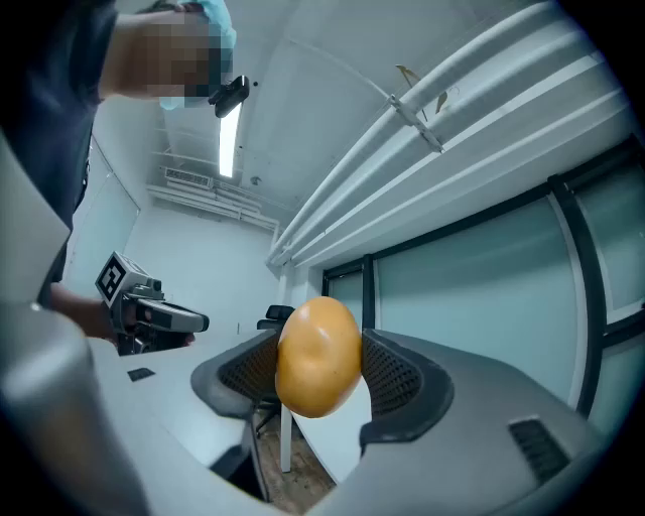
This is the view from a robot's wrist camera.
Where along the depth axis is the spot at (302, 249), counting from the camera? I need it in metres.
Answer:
2.30m
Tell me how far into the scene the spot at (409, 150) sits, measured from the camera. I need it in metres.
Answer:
0.70m
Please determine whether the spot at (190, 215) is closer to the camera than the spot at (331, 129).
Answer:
no
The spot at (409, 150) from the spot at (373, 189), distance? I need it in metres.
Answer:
0.37m
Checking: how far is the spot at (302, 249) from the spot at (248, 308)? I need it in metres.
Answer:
1.51m
